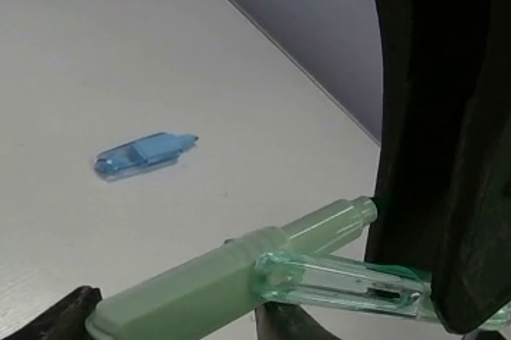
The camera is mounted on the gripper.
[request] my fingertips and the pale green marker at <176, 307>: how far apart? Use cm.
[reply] 3.0
